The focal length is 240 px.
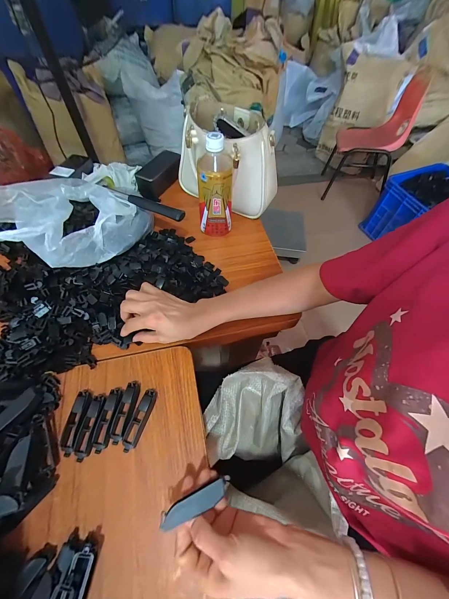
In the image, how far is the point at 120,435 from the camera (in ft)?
1.035

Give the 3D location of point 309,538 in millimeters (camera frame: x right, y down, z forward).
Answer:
(85, 238, 240)

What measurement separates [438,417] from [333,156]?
1837mm

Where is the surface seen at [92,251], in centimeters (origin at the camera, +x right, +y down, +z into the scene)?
(-21.7, -7.9, 39.8)

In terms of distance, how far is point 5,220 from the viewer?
16.02 inches

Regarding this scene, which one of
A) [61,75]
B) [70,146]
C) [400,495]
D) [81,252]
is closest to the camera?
[400,495]

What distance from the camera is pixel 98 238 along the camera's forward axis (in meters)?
0.390

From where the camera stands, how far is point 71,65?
44.93 inches

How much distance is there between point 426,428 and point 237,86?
1.534 meters

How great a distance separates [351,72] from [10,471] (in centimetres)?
202.6

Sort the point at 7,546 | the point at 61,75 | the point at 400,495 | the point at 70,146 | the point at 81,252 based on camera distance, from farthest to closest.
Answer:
1. the point at 70,146
2. the point at 61,75
3. the point at 81,252
4. the point at 7,546
5. the point at 400,495

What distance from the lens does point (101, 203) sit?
0.442 m

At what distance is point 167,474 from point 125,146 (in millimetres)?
1861

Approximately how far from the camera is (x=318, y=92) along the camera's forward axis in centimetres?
165.6

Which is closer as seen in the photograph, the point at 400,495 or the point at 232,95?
the point at 400,495

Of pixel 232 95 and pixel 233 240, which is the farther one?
pixel 232 95

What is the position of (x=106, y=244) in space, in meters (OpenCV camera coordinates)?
(-0.200, -0.092, 0.407)

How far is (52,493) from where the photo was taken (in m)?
0.287

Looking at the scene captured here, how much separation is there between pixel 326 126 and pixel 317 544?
1908 mm

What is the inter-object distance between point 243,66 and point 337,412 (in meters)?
1.681

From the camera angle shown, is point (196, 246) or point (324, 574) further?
point (196, 246)

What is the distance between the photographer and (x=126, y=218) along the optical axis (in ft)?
1.444

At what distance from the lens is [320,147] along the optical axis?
1694mm
